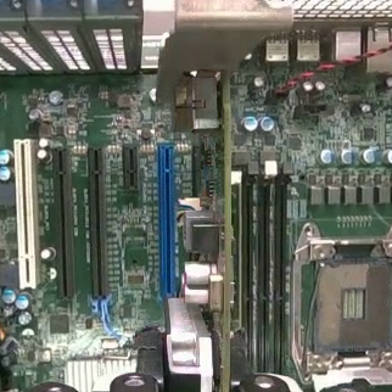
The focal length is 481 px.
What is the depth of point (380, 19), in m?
0.249
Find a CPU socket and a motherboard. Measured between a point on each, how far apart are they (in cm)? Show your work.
CPU socket: at (353, 307), depth ≈ 29.8 cm
Motherboard: at (125, 256), depth ≈ 29.0 cm
Gap in the image plane ≈ 14.5 cm
Depth gap = 29.8 - 29.0 = 0.8 cm
Straight-line distance = √(gap in the image plane² + depth gap²) = √(14.5² + 0.8²) = 14.5 cm
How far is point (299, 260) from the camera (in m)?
0.293
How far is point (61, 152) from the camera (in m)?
0.279
